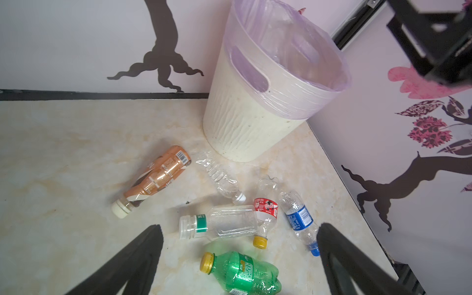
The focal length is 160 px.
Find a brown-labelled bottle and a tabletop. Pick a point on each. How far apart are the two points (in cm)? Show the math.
Brown-labelled bottle: pixel (158, 178), depth ≈ 33.1 cm
Tabletop: pixel (64, 153), depth ≈ 33.0 cm
Gap across the image ≈ 19.4 cm
Depth gap = 33.1 - 33.0 = 0.1 cm
Total distance = √(gap across the image² + depth gap²) = √(19.4² + 0.1²) = 19.4 cm
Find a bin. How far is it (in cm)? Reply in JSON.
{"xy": [242, 122], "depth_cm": 34.3}
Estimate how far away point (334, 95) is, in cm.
27.6
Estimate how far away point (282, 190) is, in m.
0.505
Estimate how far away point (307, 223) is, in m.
0.420
